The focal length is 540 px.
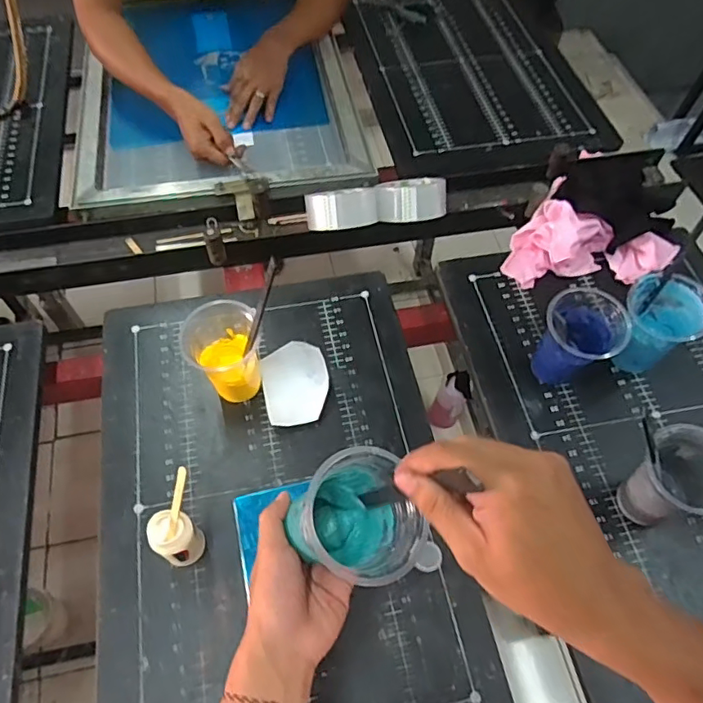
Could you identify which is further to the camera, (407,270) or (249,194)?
(407,270)

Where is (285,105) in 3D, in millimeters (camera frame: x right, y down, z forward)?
(-117, -430, 964)

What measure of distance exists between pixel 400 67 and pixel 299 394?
0.712m

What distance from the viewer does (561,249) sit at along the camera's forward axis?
76.8cm

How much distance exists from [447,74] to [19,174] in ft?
2.526

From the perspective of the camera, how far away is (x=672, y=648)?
275 mm

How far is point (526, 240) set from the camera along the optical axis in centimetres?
79.8

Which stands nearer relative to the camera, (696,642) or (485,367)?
(696,642)

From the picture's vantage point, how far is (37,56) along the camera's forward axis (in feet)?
3.269

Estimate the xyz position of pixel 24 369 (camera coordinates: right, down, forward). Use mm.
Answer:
(-416, 23, 673)

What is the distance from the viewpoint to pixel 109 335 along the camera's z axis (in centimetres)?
70.9

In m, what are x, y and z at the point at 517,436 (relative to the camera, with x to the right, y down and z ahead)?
(0.200, 0.103, 0.657)

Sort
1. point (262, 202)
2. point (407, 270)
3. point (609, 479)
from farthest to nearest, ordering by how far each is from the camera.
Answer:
point (407, 270)
point (262, 202)
point (609, 479)

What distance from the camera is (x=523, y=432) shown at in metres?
0.658

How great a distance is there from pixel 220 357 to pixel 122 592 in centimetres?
27.8

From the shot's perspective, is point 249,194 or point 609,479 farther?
point 249,194

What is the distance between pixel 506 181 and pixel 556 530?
0.714 meters

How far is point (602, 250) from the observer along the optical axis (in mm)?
796

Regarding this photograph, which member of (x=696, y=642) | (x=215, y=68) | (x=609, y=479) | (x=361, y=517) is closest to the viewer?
(x=696, y=642)

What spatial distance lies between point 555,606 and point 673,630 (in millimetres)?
62

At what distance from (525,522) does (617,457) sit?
1.453 feet

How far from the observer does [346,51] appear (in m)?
1.089

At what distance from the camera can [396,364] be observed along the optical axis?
0.703 meters
